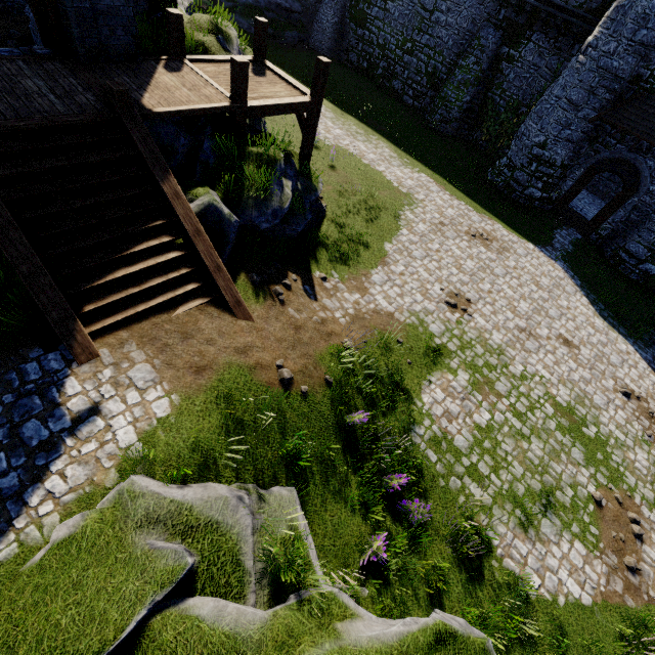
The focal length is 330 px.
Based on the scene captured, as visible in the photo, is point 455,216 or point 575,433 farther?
point 455,216

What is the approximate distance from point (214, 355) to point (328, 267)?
6.15 metres

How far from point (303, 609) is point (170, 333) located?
5.29 metres

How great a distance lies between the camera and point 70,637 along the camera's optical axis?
359 centimetres

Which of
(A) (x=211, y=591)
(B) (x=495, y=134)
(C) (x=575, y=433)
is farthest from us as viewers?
(B) (x=495, y=134)

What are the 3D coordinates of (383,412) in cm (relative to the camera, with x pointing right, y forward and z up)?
(153, 896, -234)

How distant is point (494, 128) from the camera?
74.9ft

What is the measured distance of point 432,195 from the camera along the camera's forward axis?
17203 mm

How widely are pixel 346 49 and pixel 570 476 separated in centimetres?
3374

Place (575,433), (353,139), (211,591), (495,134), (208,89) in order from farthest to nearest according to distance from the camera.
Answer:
(495,134)
(353,139)
(575,433)
(208,89)
(211,591)

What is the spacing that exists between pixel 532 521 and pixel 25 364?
37.8 ft

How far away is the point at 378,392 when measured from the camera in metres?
9.20

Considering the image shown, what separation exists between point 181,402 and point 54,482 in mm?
2006

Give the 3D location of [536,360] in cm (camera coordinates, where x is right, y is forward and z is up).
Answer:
(754, 1180, -120)

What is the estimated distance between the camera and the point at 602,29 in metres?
15.3

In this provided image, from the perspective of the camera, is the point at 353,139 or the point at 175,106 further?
the point at 353,139

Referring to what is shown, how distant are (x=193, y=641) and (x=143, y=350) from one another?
4563 millimetres

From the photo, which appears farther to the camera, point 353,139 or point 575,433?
point 353,139

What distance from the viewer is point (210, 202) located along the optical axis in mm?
7832

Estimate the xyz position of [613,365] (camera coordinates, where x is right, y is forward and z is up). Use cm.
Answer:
(1110, 1270, -149)

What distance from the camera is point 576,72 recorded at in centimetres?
1636

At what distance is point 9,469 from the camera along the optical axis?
15.6 feet

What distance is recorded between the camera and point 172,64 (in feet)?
30.4
